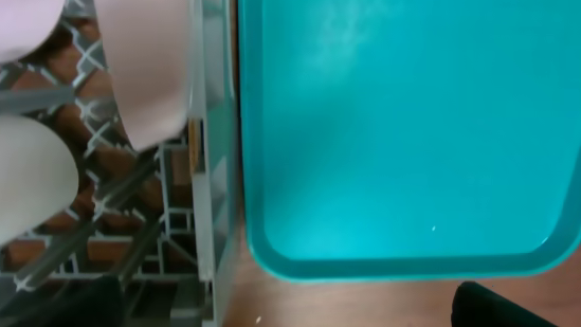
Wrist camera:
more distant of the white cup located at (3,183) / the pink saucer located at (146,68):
the white cup
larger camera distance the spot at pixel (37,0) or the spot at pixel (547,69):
the spot at pixel (547,69)
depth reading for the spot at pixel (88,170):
10.3 inches
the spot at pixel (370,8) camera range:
10.0 inches
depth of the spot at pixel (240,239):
11.9 inches
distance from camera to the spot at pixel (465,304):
3.5 inches
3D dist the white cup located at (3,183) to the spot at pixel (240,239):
6.8 inches
